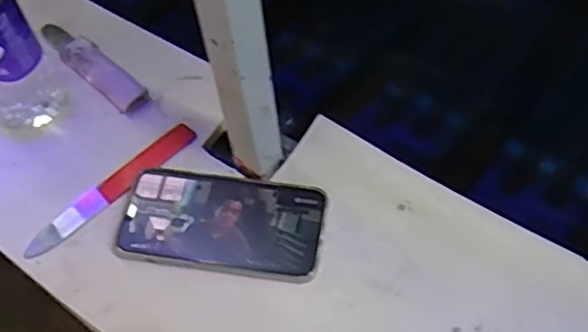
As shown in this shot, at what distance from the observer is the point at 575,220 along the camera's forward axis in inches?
22.78

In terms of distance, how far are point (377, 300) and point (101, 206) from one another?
0.24 m

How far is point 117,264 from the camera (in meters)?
0.49

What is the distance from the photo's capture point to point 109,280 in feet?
1.58

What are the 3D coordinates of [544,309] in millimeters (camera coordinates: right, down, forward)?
(179, 103, 453)

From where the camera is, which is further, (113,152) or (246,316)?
(113,152)

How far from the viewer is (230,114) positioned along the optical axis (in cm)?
48.1

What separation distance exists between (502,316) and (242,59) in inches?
10.15

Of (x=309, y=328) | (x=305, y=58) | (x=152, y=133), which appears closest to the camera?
(x=309, y=328)

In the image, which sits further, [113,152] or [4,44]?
[113,152]

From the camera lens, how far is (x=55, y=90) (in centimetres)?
58.6

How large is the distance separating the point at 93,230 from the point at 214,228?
0.10m

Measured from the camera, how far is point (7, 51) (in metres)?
0.50

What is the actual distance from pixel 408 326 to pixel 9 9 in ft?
1.29

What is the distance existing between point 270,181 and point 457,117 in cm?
23.4

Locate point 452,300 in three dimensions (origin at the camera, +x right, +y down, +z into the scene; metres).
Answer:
(0.116, 0.098, 0.461)

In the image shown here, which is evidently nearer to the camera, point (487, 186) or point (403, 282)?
point (403, 282)

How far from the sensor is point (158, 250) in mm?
489

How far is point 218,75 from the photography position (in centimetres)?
44.2

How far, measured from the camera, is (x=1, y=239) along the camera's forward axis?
0.51 meters

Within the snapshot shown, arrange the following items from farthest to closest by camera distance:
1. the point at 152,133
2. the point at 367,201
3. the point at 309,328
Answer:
the point at 152,133 → the point at 367,201 → the point at 309,328

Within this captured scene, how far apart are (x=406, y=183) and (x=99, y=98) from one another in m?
0.29

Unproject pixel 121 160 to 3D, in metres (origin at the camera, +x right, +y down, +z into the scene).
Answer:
(-0.149, -0.004, 0.546)
